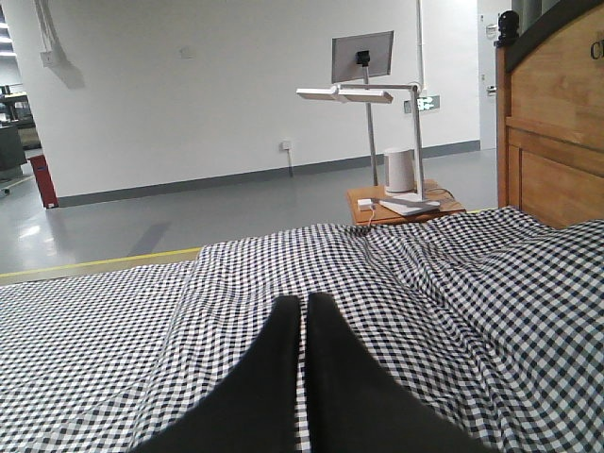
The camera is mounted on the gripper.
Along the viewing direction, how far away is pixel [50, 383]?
about 37.9 inches
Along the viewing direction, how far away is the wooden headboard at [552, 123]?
about 45.7 inches
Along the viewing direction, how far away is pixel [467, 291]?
about 36.1 inches
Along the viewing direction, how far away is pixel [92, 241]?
about 139.5 inches
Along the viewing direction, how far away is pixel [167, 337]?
about 38.4 inches
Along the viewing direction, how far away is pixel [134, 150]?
about 176.7 inches
